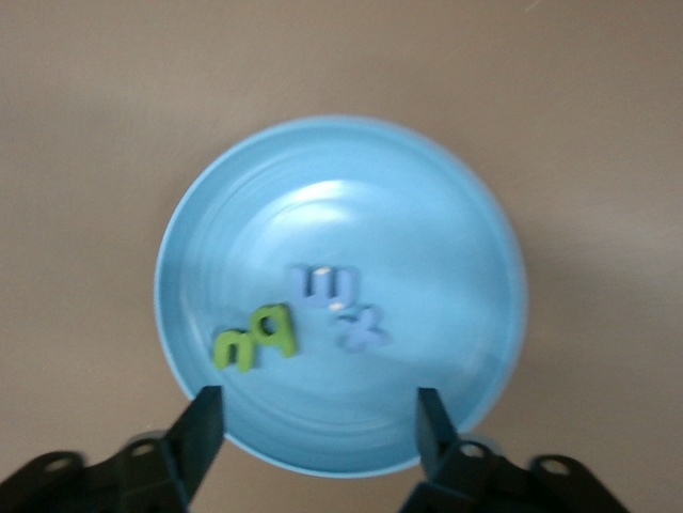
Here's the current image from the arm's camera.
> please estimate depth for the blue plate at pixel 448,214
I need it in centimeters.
22.3 cm.
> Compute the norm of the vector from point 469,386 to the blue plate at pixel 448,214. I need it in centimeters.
9.8 cm.
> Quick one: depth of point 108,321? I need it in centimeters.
26.7 cm.
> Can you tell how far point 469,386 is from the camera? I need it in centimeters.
23.3 cm.
